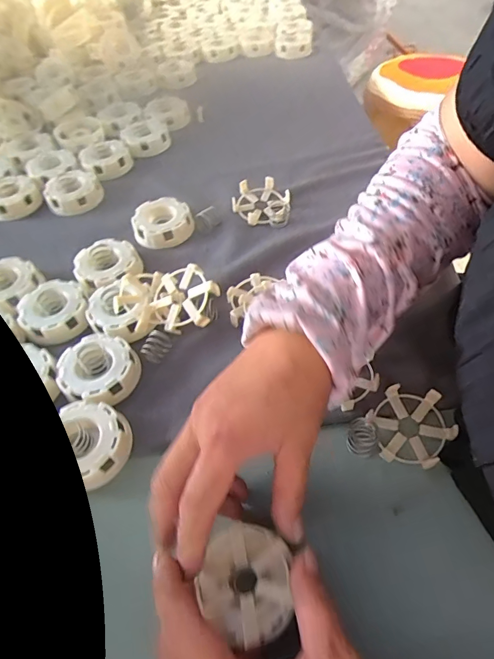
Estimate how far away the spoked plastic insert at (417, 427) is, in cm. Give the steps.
Edges: (365, 419), (454, 419)
True size: about 6.9 cm
Size in the image = 454 - 365 = 89 px
Focal length: about 390 px
Distance from the camera = focal length * true size / size in the image = 390 * 6.9 / 89 = 30.2 cm
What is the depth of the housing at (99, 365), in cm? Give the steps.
Edges: (56, 370), (141, 370)
True size: about 7.5 cm
Size in the image = 141 - 56 = 85 px
Distance from the camera = focal length * true size / size in the image = 390 * 7.5 / 85 = 34.4 cm
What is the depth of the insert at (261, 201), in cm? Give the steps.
Edges: (231, 201), (291, 201)
True size: about 6.9 cm
Size in the image = 291 - 231 = 60 px
Distance from the camera = focal length * true size / size in the image = 390 * 6.9 / 60 = 44.9 cm
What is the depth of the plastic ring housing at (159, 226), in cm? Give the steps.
Edges: (131, 223), (194, 223)
True size: about 7.3 cm
Size in the image = 194 - 131 = 63 px
Distance from the camera = focal length * true size / size in the image = 390 * 7.3 / 63 = 45.2 cm
